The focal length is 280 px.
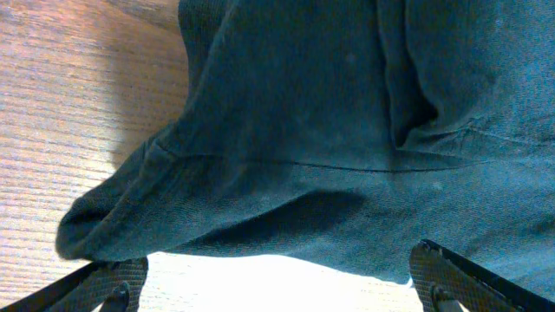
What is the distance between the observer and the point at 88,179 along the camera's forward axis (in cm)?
10.9

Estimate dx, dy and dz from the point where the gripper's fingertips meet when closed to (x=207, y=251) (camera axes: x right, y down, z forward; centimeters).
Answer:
(-3.0, 0.7, 2.5)

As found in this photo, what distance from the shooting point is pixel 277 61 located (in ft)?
0.328

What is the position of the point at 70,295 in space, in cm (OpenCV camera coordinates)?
(-4.6, 3.0, 6.1)

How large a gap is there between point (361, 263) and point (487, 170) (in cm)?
7.2

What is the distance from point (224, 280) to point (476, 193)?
0.411 feet

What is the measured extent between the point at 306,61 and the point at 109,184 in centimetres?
8.4

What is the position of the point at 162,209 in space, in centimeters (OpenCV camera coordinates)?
(-4.3, 2.0, 10.4)

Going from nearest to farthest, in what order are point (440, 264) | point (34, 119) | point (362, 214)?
1. point (440, 264)
2. point (34, 119)
3. point (362, 214)

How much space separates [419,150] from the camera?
11.6 centimetres

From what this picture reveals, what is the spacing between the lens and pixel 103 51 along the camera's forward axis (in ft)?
0.309

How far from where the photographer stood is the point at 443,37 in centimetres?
10.2

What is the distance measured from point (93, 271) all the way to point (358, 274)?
0.374 feet

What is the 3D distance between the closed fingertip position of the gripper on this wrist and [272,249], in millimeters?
29

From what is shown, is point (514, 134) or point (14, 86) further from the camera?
point (514, 134)

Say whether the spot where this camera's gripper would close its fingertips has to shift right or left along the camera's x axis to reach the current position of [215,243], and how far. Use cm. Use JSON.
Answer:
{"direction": "left", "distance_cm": 2.6}

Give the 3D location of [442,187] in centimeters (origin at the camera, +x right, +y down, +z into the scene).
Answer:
(7.4, 1.4, 12.6)

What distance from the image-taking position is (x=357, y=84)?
0.347 ft

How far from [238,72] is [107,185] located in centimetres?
6.3

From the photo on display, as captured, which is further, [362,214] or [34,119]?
[362,214]

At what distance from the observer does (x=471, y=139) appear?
0.382 feet

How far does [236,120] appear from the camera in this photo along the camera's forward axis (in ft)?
0.346

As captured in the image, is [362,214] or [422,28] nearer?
[422,28]

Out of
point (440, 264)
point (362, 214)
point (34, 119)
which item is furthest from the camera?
point (362, 214)

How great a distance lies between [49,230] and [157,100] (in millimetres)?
72

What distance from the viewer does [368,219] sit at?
12.7 centimetres

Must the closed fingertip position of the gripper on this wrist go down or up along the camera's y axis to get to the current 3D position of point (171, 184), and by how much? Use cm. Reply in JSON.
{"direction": "up", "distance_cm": 2.3}
